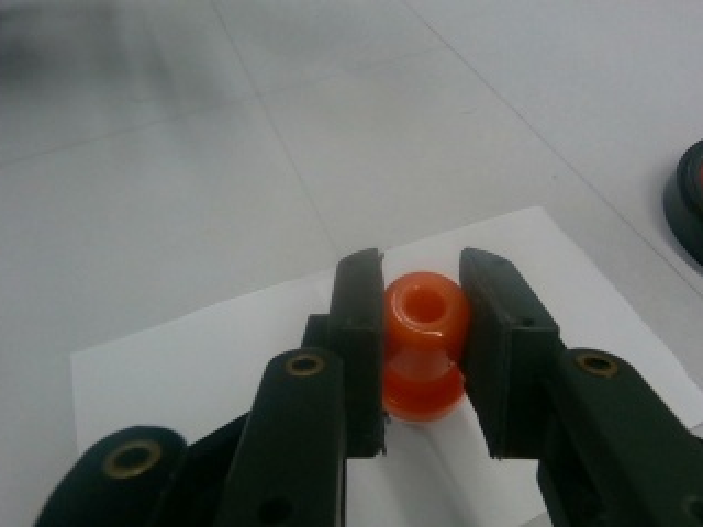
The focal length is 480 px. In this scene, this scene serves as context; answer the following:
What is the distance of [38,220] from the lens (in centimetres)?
17.2

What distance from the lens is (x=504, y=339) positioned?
0.235 ft

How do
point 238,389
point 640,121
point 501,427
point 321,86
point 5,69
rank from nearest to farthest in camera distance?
point 501,427 → point 238,389 → point 640,121 → point 321,86 → point 5,69

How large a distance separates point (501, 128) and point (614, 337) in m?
0.09

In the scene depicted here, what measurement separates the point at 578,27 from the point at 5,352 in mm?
267

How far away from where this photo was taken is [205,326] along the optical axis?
0.14 metres

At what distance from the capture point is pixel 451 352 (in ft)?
0.29

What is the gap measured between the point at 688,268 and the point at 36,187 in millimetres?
225

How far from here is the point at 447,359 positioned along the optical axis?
94 millimetres

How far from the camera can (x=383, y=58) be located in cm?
22.0

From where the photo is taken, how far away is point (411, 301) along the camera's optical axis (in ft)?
0.31

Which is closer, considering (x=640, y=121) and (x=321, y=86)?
(x=640, y=121)

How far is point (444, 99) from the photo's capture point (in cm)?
19.8

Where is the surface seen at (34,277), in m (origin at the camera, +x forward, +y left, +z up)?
(0.157, 0.101, -0.005)

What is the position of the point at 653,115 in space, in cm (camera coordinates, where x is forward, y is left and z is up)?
(18.3, -12.1, 5.9)

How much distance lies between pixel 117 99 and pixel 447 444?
0.642ft

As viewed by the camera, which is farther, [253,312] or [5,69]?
[5,69]

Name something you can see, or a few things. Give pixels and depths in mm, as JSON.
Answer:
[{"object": "small orange knobbed stamp", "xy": [422, 334], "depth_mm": 89}]
